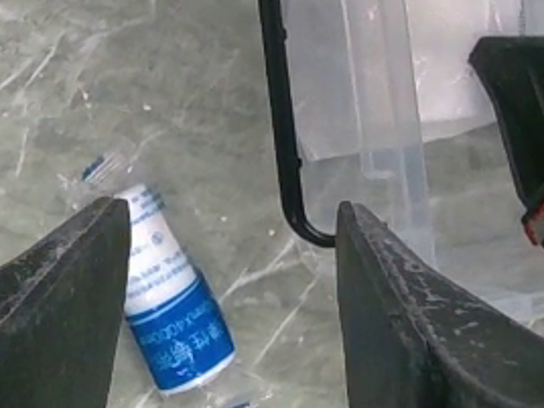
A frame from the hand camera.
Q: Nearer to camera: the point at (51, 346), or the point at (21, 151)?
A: The point at (51, 346).
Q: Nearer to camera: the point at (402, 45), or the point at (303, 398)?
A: The point at (402, 45).
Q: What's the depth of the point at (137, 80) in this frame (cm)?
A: Around 34.2 cm.
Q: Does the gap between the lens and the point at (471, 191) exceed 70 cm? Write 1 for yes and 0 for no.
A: 0
